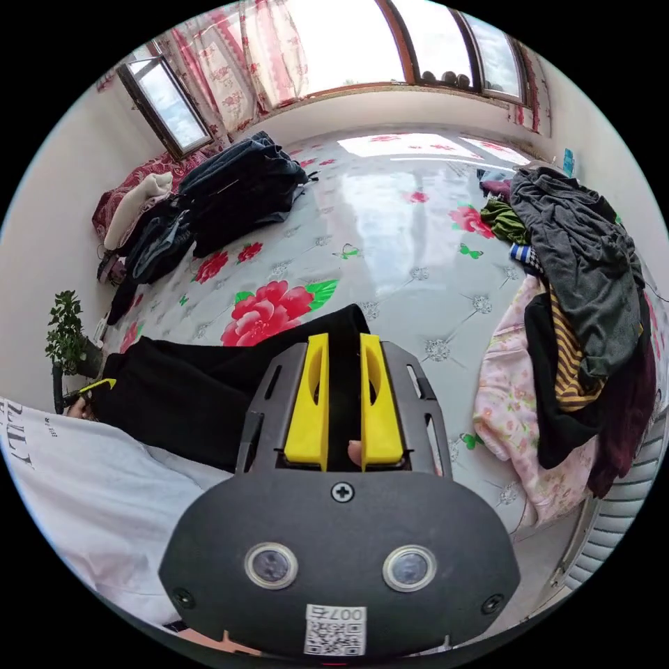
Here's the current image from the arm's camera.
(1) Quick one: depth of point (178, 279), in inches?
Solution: 22.7 inches
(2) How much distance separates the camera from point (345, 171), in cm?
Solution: 59.5 centimetres
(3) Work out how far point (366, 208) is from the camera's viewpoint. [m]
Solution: 0.434 metres
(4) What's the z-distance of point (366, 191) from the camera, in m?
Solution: 0.475 metres
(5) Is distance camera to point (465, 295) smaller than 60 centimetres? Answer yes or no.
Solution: yes
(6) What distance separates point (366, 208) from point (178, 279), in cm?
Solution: 68.6 centimetres
